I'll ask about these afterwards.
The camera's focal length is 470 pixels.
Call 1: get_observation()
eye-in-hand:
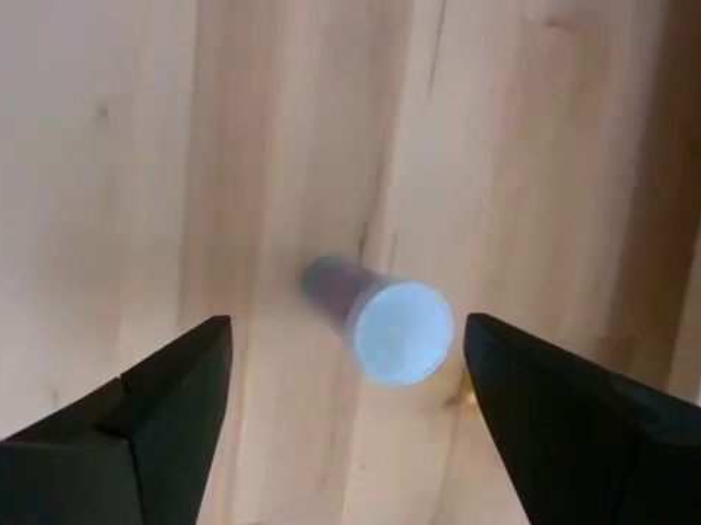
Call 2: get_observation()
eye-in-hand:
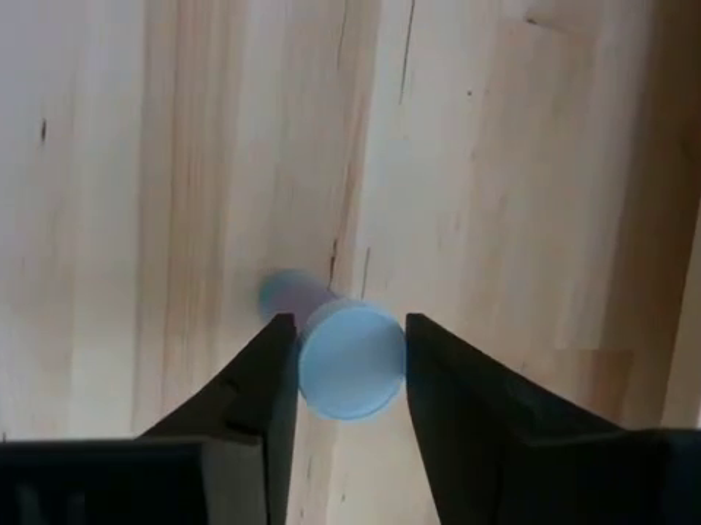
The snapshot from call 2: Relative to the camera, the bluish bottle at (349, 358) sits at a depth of 10 cm.
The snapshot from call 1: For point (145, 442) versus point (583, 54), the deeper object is point (583, 54).
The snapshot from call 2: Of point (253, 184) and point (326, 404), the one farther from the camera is point (253, 184).
